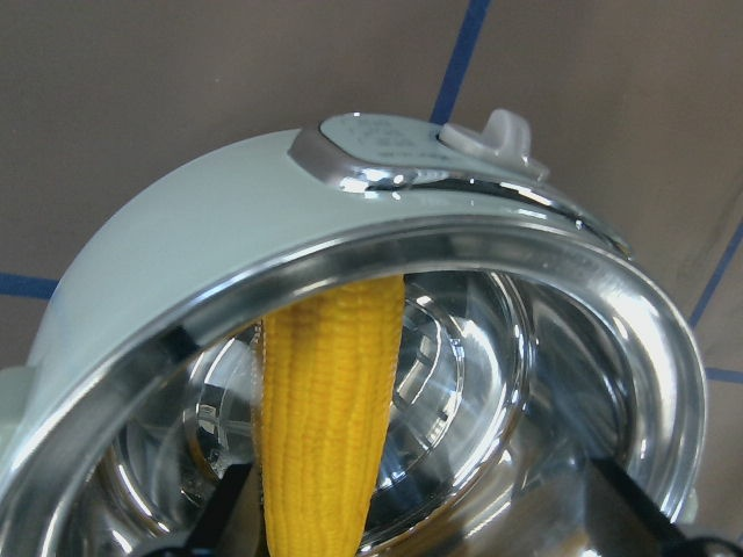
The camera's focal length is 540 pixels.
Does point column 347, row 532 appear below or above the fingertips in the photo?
In the photo, point column 347, row 532 is below the fingertips.
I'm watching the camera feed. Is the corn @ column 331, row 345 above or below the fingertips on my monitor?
The corn @ column 331, row 345 appears above the fingertips in the image.
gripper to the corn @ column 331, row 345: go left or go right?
It's left for the corn @ column 331, row 345.
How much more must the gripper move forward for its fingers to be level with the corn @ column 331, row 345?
Still 2 cm.
